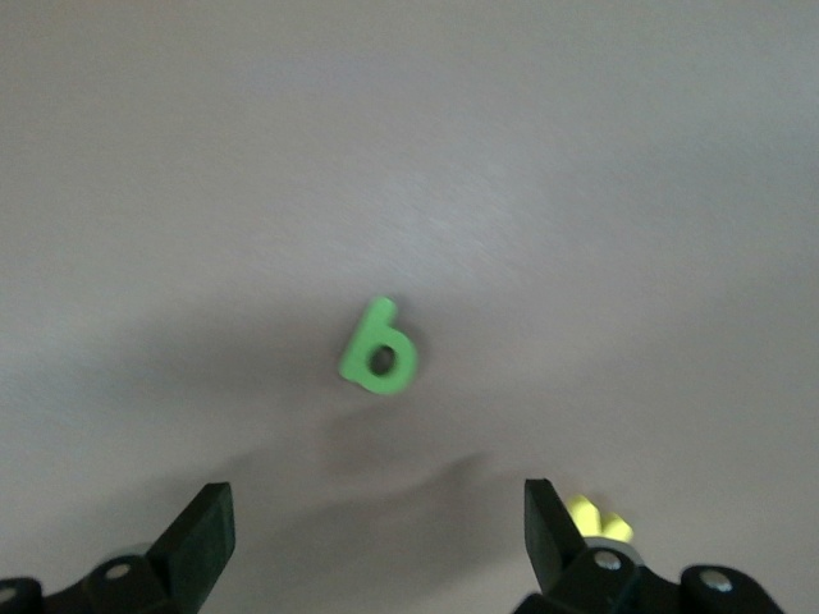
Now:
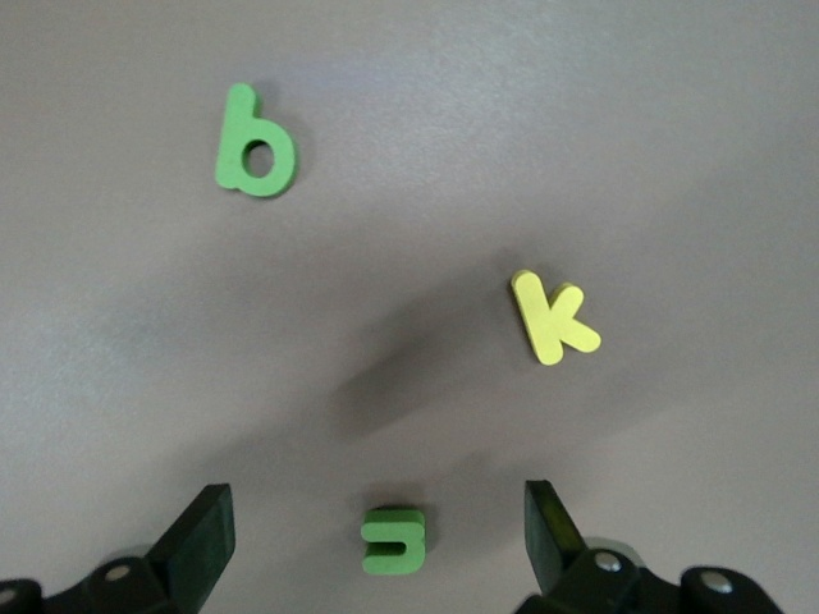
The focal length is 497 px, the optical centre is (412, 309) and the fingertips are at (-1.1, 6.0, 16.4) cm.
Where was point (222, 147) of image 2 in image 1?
[351, 344]
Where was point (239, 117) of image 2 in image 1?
[374, 322]
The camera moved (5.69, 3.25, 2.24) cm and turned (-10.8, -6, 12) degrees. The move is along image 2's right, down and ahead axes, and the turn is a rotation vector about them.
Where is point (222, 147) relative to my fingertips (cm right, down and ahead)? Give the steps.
In image 1: (351, 344)
Lens distortion: small
Without the rotation = (351, 344) rotated by (10.8, 6, -12) degrees = (402, 257)
Shift in x = 402 - 222 = 180 px
Pixels from centre = 402 - 412 = -10 px
Depth = (focal length * move right - pixels from centre * move ahead) / shift = (497 * 5.69 - (-10) * 2.24) / 180 = (2827.93 - (-22.4)) / 180 = 2850.33 / 180 = 15.8 cm
Right of the camera = (x - centre x) * depth / focal length = (222 - 412) * 15.8 / 497 = -6.0 cm
Down from the camera = (y - centre y) * depth / focal length = (147 - 309) * 15.8 / 497 = -5.2 cm
From the fingertips = (right, down, depth) - fingertips = (-6.0, -5.2, 15.8) - (-1.1, 6.0, 16.4) = (-4.9, -11.2, -0.6) cm
Between the fingers? no
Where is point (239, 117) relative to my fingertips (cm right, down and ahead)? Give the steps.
In image 1: (374, 322)
Lens distortion: small
Without the rotation = (374, 322) rotated by (10.8, 6, -12) degrees = (419, 231)
Shift in x = 419 - 239 = 180 px
Pixels from centre = 419 - 412 = 7 px
Depth = (focal length * move right - pixels from centre * move ahead) / shift = (497 * 5.69 - 7 * 2.24) / 180 = (2827.93 - 15.68) / 180 = 2812.25 / 180 = 15.6 cm
Right of the camera = (x - centre x) * depth / focal length = (239 - 412) * 15.6 / 497 = -5.4 cm
Down from the camera = (y - centre y) * depth / focal length = (117 - 309) * 15.6 / 497 = -6.0 cm
From the fingertips = (right, down, depth) - fingertips = (-5.4, -6.0, 15.6) - (-1.1, 6.0, 16.4) = (-4.3, -12.0, -0.8) cm
Between the fingers? no
